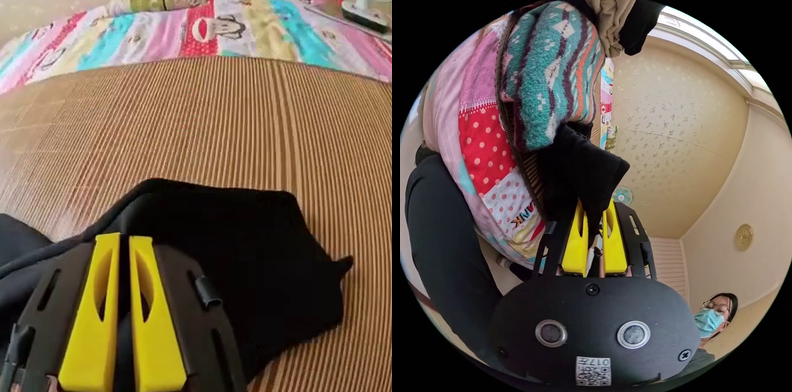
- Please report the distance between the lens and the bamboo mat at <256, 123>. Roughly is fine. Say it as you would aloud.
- Forty-seven centimetres
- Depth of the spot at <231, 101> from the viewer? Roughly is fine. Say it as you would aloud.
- Fifty centimetres
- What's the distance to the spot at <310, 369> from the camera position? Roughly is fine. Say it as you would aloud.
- Twenty-five centimetres
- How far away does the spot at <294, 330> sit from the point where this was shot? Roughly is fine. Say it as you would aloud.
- Twenty-six centimetres
